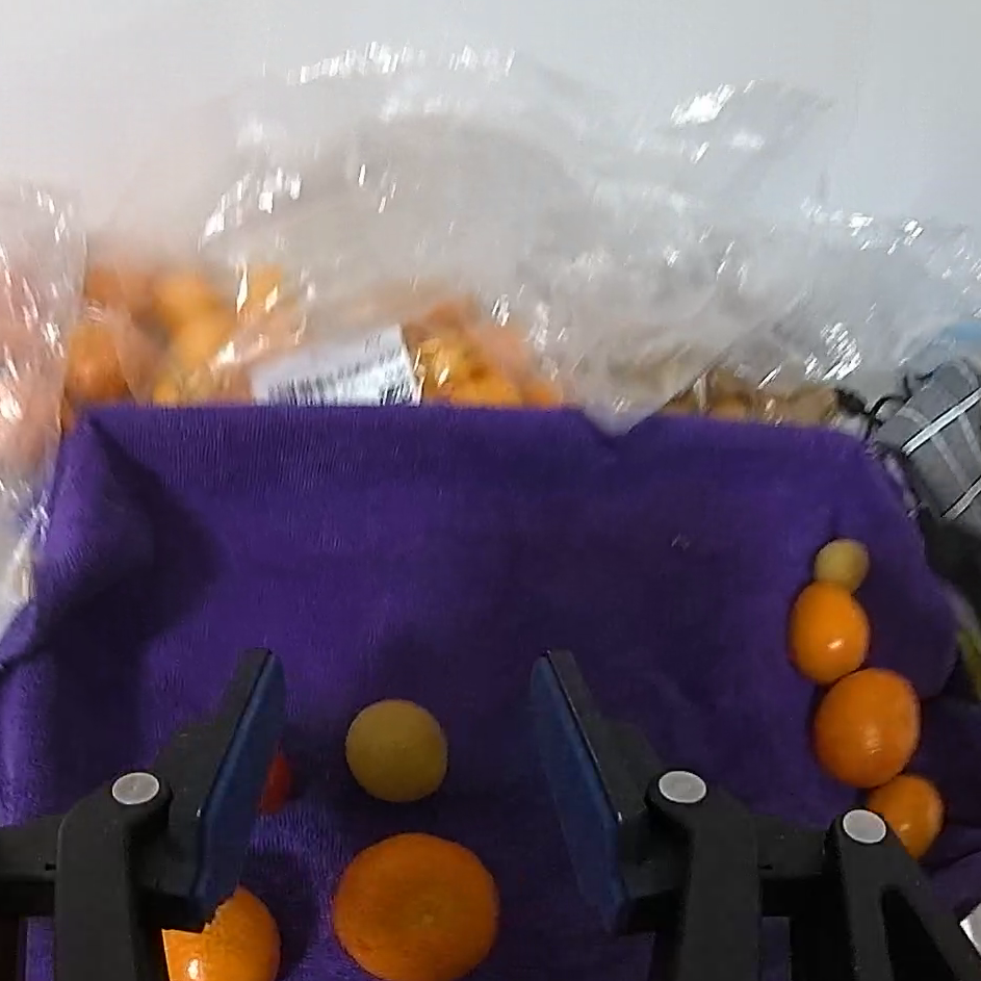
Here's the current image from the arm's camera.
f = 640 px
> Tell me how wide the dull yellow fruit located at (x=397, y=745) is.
1.0 inches.
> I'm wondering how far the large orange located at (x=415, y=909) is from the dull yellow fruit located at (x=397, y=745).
1.7 inches.
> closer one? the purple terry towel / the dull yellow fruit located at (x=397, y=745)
The dull yellow fruit.
